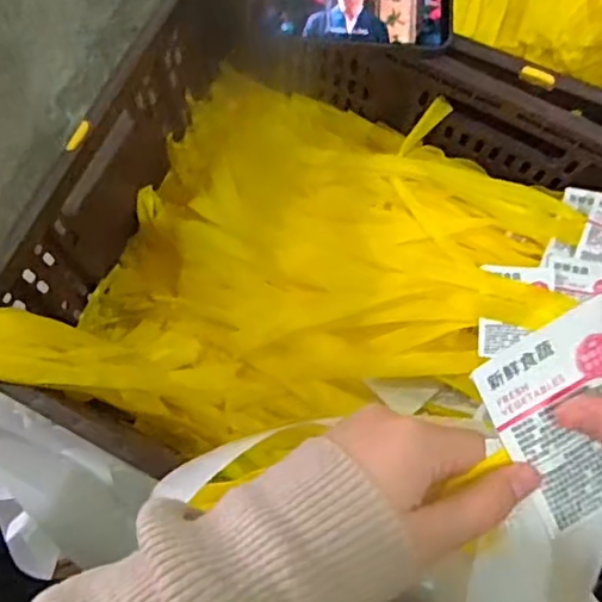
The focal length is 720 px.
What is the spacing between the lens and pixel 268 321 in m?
0.665

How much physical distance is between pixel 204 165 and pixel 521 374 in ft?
1.699

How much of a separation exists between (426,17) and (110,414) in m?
0.434

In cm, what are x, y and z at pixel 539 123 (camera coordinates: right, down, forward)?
(19.3, -14.4, 59.1)

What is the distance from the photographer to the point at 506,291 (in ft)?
1.964

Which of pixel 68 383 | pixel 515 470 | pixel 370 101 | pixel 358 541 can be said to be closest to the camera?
pixel 358 541

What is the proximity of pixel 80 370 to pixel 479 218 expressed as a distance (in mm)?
353

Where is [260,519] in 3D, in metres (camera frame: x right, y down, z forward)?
(-0.014, 0.076, 0.250)

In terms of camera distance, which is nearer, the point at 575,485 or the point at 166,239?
the point at 575,485

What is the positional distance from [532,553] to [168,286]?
51.5 centimetres

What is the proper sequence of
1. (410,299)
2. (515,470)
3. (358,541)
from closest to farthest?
(358,541)
(515,470)
(410,299)

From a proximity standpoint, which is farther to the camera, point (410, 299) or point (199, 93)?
point (199, 93)

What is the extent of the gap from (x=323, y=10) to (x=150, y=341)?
0.346 metres

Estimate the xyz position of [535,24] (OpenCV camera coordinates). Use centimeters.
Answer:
(26.7, -31.4, 83.1)

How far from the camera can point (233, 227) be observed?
0.690 metres

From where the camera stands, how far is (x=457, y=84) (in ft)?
1.957

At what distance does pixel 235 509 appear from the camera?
10.16 inches

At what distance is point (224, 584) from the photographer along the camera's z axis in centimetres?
23.6

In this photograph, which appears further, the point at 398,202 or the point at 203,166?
the point at 203,166

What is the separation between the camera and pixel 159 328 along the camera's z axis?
718mm

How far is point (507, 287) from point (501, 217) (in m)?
0.066

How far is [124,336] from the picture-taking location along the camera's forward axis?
728 mm

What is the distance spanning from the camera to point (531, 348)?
27.0 centimetres
